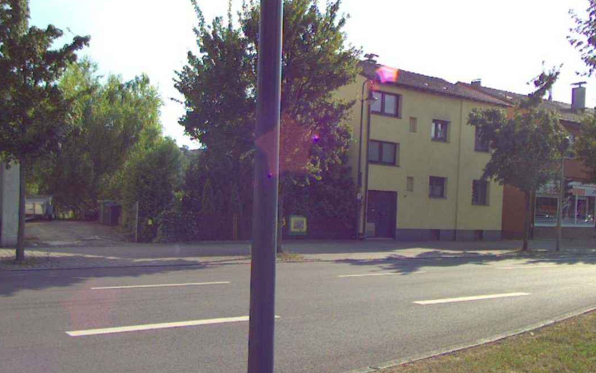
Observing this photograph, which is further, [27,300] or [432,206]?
[432,206]

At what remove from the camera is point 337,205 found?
25.4 metres

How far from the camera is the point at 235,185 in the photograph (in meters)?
28.4

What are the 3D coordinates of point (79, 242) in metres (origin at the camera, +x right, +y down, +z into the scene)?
(-7.10, 1.74, 17.44)

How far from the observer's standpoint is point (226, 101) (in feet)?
54.2

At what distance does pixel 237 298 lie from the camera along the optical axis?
9.06 metres

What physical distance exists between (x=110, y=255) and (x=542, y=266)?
11.8m

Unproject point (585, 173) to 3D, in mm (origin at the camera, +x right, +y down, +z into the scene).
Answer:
(15201, -628, 32686)

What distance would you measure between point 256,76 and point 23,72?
13098 mm

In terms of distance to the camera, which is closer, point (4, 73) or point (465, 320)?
point (465, 320)

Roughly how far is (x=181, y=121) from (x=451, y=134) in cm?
1773

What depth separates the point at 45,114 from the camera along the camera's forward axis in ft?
45.4

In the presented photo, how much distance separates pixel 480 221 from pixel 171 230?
1843 centimetres

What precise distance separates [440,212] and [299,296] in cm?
2163

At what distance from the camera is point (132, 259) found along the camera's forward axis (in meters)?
14.2

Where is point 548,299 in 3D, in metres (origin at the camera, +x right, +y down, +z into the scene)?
(4.26, 1.88, 10.31)

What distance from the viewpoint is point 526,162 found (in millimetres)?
25225

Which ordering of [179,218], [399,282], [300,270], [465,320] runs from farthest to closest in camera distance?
[179,218] → [300,270] → [399,282] → [465,320]

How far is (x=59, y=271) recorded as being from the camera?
37.4ft

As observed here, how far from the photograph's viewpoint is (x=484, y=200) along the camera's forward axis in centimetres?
3208

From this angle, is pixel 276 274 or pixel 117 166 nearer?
pixel 276 274

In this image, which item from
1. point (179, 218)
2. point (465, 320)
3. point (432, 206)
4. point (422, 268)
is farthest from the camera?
point (432, 206)

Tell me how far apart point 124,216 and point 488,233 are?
19893 mm
